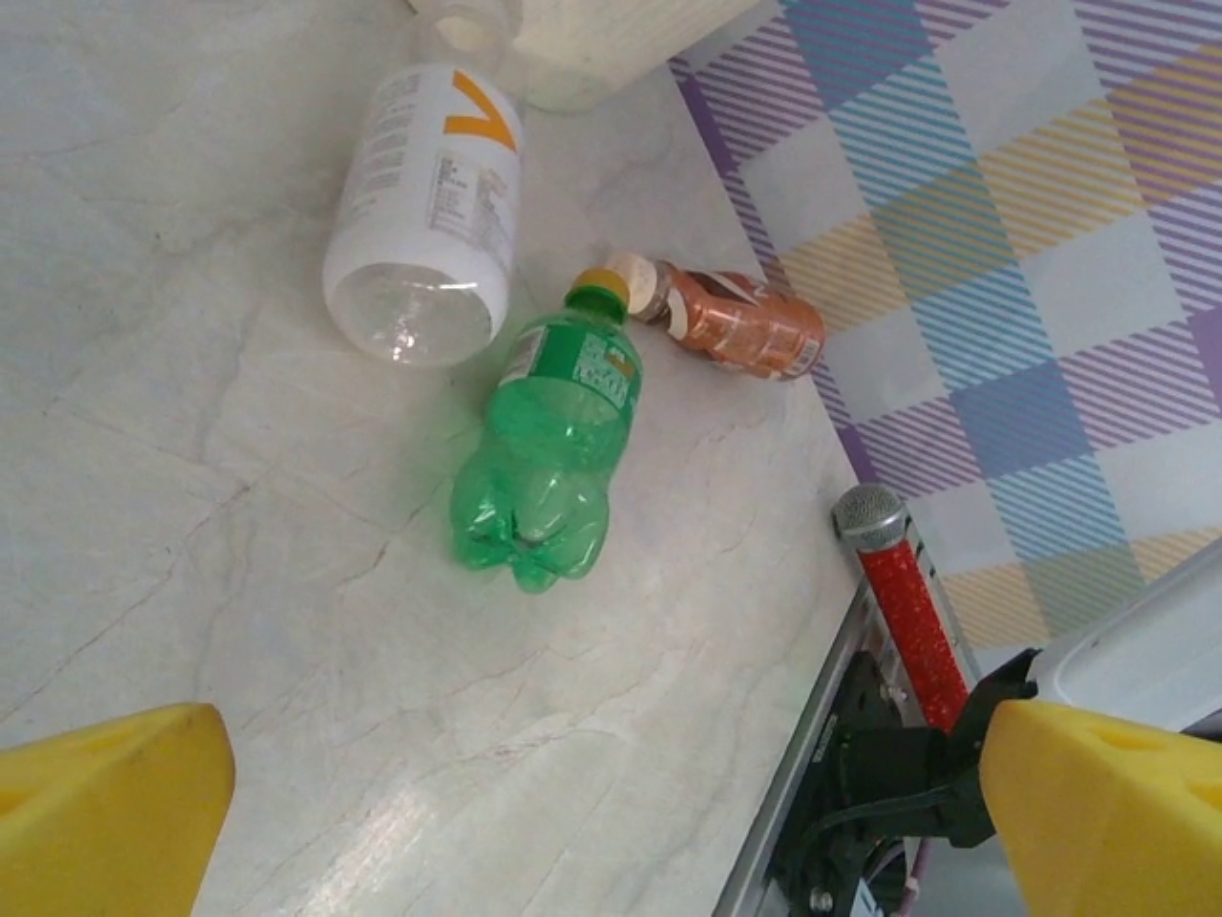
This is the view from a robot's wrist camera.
Query: how wide the green bottle seen at (x=527, y=505) is?
Result: 5.7 centimeters
Query: What's the length of the vector from the white-labelled bottle seen at (x=417, y=262) to the brown bottle seen at (x=753, y=329)?
Result: 26.0 centimeters
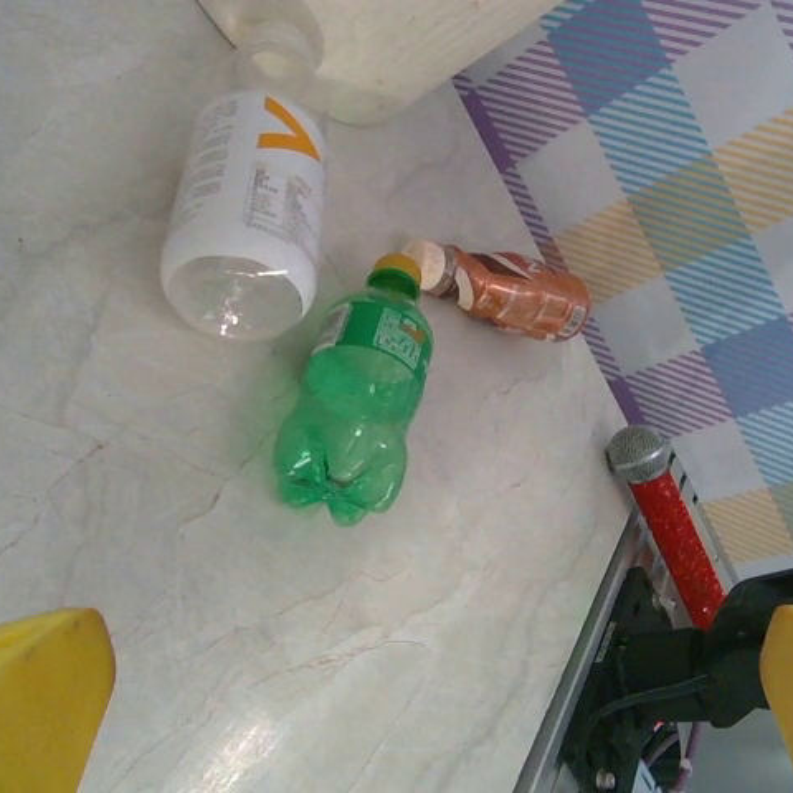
Query: how wide the brown bottle seen at (x=531, y=298) is?
Result: 4.9 centimeters
Query: What's the length of the vector from the brown bottle seen at (x=531, y=298) to the white-labelled bottle seen at (x=240, y=248)?
Result: 26.0 centimeters
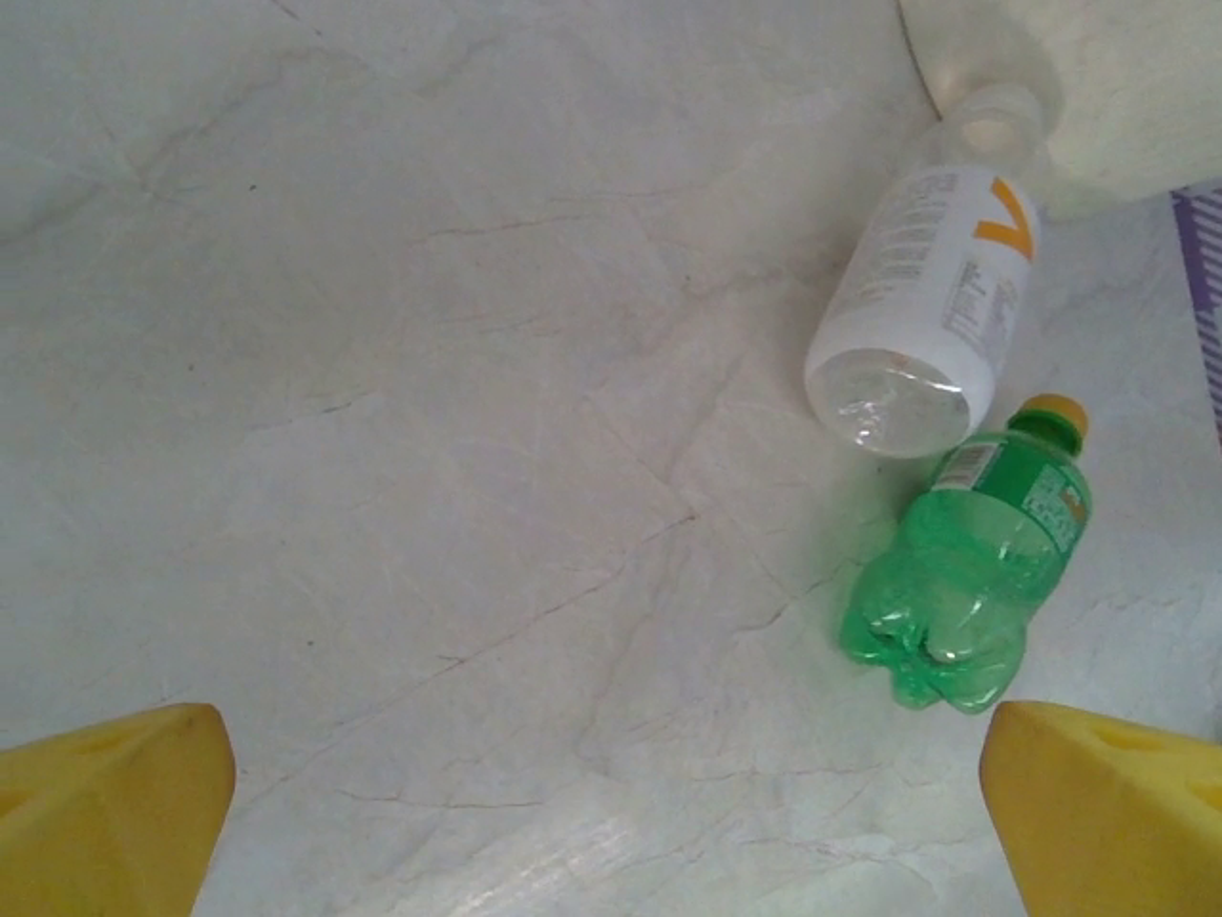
Query: how wide the white-labelled bottle seen at (x=909, y=344) is?
Result: 6.3 centimeters
Query: What's the length of the vector from the white-labelled bottle seen at (x=909, y=344) to the green plastic bottle seen at (x=944, y=606)?
Result: 9.1 centimeters
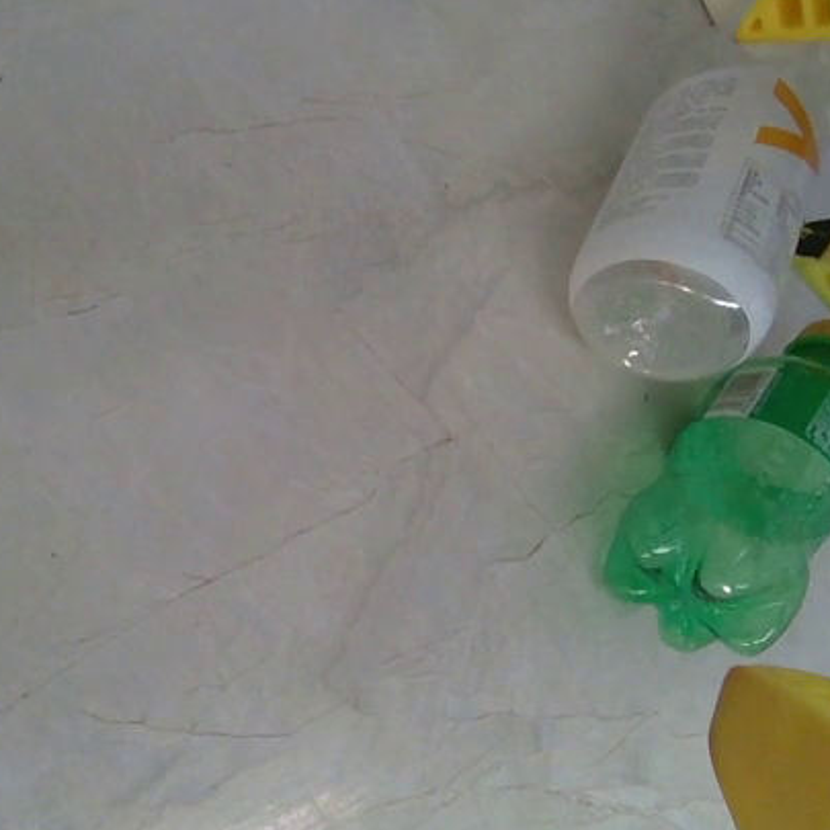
Query: What's the length of the vector from the green plastic bottle seen at (x=716, y=544) to the white-labelled bottle seen at (x=689, y=246)?
Result: 9.5 centimeters
